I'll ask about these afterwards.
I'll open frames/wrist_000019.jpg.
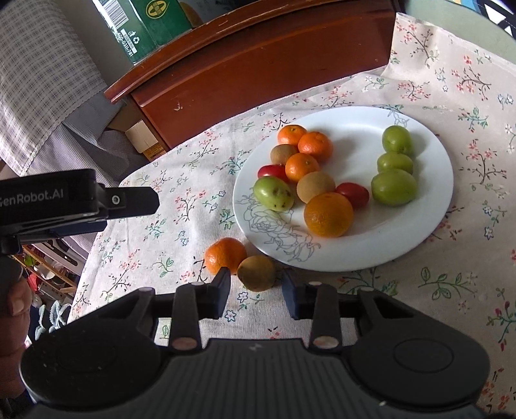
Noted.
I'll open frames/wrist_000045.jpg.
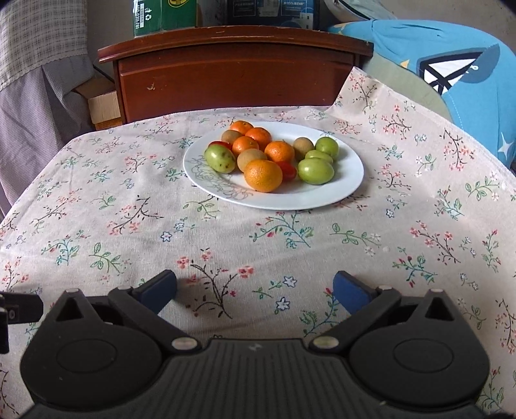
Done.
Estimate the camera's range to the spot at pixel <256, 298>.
5.8 in.
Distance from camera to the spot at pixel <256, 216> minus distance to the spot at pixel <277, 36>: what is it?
-4.2 in.
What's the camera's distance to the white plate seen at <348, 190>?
8.5 in.
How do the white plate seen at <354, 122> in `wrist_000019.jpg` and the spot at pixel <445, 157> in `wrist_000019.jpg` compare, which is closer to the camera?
The spot at pixel <445, 157> in `wrist_000019.jpg`.
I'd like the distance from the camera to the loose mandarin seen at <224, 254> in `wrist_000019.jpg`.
6.9 in.
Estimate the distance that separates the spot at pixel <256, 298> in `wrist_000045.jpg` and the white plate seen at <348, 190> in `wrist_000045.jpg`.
5.4 in.
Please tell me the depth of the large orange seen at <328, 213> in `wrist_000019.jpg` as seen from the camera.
6.1 in.
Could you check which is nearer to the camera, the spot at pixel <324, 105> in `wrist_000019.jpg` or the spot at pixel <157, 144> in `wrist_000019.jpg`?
The spot at pixel <324, 105> in `wrist_000019.jpg`.
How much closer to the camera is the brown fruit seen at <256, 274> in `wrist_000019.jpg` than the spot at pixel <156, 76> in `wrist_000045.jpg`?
8.0 in.
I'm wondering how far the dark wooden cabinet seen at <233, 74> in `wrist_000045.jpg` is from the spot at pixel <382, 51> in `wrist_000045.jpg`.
10.6 in.
